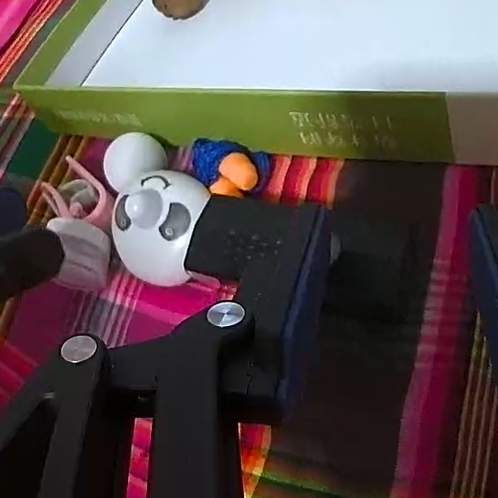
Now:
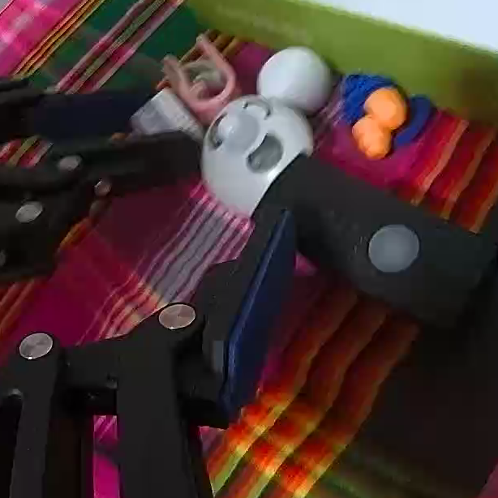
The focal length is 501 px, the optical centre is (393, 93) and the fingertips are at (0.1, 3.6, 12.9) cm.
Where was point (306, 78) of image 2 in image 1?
[142, 158]
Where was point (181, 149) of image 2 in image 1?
[37, 244]
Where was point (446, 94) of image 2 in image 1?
[262, 139]
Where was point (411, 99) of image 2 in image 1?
[253, 154]
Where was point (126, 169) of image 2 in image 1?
out of view
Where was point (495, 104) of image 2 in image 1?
[302, 136]
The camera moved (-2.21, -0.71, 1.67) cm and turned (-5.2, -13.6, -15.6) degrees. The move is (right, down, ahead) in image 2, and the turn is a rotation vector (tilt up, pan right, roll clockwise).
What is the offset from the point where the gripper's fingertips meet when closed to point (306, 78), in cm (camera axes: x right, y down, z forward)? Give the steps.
Same point in image 1: (142, 158)
Lens distortion: too large to triangulate
Depth by eye ≈ 16.8 cm
Right of the camera = (x − centre x) × depth / focal length = (306 − 393) × 16.8 / 501 = -2.9 cm
Down from the camera = (y − centre y) × depth / focal length = (78 − 93) × 16.8 / 501 = -0.5 cm
From the fingertips = (right, down, depth) − fingertips = (-2.9, -0.5, 16.8) − (0.1, 3.6, 12.9) = (-3.0, -4.1, 3.9) cm
Between the fingers? no
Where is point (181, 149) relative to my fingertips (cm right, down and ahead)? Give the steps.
Same point in image 1: (37, 244)
Lens distortion: too large to triangulate
Depth by eye ≈ 15.5 cm
Right of the camera ≈ -7.1 cm
Down from the camera ≈ 1.9 cm
From the fingertips = (right, down, depth) − fingertips = (-7.1, 1.9, 15.5) − (0.1, 3.6, 12.9) = (-7.2, -1.7, 2.6) cm
Between the fingers? no
